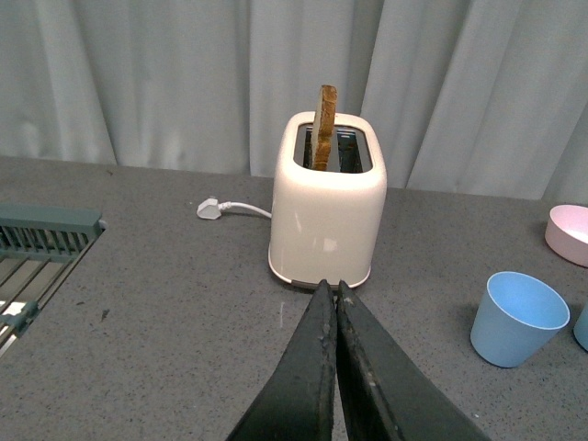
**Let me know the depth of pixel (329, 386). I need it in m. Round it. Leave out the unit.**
0.06

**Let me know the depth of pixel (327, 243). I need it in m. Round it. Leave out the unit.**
0.42

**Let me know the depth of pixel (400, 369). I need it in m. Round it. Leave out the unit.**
0.07

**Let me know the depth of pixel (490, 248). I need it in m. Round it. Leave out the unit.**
0.57

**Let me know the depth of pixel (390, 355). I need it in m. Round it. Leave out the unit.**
0.07

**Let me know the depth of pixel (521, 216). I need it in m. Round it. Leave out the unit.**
0.66

